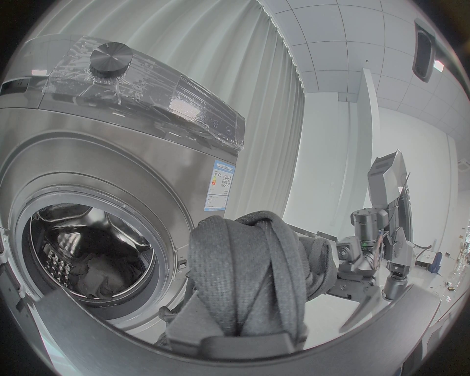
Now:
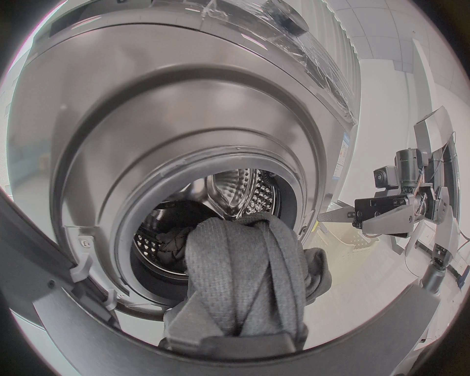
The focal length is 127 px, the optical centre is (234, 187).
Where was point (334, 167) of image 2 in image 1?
[204, 198]
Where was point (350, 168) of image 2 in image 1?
[291, 192]
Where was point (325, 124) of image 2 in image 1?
[164, 156]
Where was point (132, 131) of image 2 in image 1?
out of view
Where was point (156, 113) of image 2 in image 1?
out of view
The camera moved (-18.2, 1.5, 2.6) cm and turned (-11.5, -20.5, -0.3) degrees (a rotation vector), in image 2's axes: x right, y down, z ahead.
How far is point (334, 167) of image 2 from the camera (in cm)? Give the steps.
Same point in image 1: (204, 198)
Lens distortion: too large to triangulate
Depth ≈ 22.7 cm
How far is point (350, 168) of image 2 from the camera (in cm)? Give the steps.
Same point in image 1: (291, 192)
Lens distortion: too large to triangulate
Depth ≈ 171.4 cm
